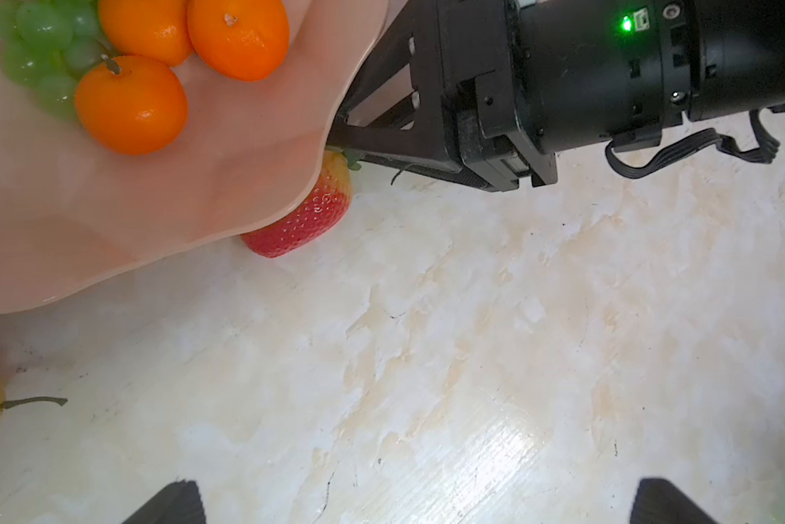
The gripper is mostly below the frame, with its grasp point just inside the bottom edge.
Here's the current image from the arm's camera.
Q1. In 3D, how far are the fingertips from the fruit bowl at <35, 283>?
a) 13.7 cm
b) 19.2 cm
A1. a)

